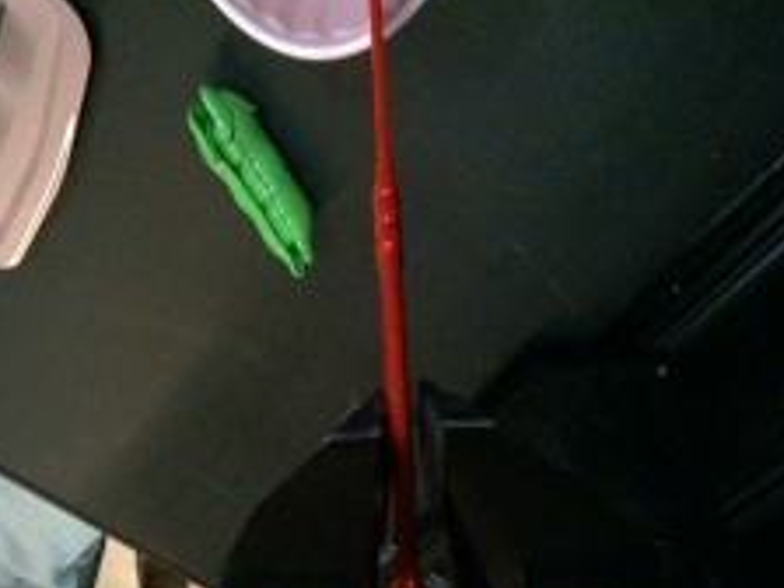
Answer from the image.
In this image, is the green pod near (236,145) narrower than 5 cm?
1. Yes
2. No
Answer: 1
